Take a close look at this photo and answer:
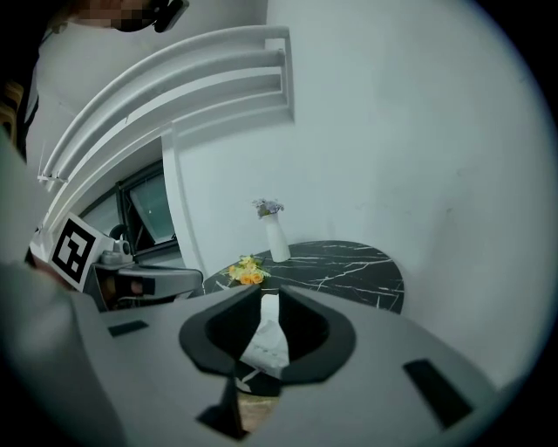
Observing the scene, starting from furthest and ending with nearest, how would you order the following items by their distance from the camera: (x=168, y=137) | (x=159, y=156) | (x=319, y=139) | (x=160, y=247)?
(x=160, y=247) > (x=159, y=156) > (x=168, y=137) > (x=319, y=139)

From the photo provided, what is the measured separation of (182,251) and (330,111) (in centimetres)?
119.4

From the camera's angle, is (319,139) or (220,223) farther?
(220,223)

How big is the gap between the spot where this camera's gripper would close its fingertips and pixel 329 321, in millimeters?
64

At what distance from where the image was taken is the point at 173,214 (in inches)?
30.83

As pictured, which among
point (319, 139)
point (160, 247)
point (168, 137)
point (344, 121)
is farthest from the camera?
point (160, 247)

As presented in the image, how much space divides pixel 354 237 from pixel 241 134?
1.002 m

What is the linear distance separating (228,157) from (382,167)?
88.6cm

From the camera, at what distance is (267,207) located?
23.57 inches

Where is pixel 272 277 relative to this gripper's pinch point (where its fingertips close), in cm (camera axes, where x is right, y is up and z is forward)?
(0.2, -15.7, 38.8)

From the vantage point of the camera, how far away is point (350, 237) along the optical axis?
0.631m

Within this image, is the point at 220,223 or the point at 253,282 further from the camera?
the point at 220,223

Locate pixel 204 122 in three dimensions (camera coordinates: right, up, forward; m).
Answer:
(-0.540, 0.789, 0.807)

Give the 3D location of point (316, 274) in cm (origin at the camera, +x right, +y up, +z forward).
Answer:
(14.6, -17.5, 42.4)

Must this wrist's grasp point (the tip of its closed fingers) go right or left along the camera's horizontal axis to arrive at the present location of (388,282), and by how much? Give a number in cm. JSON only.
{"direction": "right", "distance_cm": 30.1}

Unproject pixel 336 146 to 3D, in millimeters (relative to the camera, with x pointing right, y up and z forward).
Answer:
(299, 366, 533)

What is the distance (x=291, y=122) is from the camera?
865mm

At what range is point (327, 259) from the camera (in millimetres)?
507

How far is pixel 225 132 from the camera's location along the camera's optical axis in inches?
32.67

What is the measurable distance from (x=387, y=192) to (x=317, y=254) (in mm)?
384

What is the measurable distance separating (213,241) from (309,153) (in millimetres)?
904

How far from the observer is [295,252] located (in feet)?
2.281

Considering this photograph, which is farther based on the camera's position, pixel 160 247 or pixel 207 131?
pixel 160 247

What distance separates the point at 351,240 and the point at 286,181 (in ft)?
1.851

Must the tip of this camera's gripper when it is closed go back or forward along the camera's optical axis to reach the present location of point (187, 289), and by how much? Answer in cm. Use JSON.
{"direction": "forward", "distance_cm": 2.7}

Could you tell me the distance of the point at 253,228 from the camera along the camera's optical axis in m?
0.885

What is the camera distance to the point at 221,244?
87.0 centimetres
